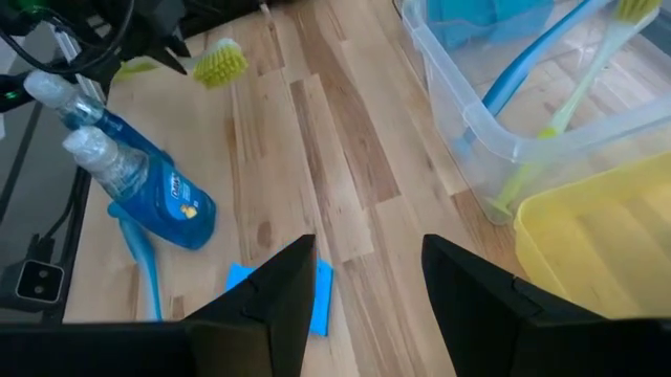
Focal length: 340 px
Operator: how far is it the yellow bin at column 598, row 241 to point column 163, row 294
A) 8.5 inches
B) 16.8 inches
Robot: B
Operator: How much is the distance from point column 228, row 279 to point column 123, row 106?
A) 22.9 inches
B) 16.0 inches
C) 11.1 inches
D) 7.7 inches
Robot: B
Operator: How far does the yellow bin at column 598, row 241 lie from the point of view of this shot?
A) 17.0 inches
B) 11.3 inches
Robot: B
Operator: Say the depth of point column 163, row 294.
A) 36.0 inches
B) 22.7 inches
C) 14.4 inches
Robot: C
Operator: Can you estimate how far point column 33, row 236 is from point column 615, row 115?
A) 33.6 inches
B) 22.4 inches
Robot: B
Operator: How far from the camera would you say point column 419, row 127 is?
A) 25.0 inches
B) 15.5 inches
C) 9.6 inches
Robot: B
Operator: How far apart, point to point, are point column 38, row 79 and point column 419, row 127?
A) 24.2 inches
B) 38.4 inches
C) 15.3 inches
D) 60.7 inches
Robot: C
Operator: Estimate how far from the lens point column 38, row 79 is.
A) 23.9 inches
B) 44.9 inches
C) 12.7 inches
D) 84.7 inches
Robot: C
